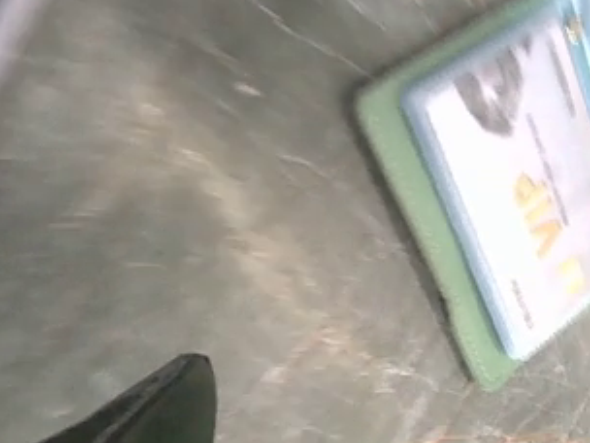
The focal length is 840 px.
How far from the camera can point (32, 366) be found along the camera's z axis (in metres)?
0.21

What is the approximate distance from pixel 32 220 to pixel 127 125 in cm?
3.1

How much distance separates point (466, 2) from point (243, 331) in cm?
11.3

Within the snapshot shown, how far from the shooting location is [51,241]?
0.676 ft

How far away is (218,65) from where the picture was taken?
216 millimetres

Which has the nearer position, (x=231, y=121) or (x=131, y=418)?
(x=131, y=418)

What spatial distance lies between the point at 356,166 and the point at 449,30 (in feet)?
0.16

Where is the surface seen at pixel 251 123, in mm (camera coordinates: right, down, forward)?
(-10, -25, 222)

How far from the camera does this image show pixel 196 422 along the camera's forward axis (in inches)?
5.46

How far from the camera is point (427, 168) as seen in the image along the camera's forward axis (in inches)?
9.32

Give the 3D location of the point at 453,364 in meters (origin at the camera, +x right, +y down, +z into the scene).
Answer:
(0.050, 0.045, 0.258)

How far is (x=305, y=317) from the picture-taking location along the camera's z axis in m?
0.23

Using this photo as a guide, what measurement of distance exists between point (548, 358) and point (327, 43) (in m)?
0.13

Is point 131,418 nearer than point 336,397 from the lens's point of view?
Yes

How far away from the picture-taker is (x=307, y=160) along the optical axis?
229 mm

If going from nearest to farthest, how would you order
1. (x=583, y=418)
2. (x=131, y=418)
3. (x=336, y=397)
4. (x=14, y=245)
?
(x=131, y=418) → (x=14, y=245) → (x=336, y=397) → (x=583, y=418)

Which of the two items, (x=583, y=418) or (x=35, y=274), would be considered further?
(x=583, y=418)

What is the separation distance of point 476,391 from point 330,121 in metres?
0.10

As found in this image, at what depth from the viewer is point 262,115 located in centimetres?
22.3

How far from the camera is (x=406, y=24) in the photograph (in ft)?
0.77

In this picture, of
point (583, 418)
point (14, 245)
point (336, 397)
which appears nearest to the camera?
point (14, 245)

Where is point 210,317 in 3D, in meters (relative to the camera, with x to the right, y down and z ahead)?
(-0.021, 0.025, 0.224)
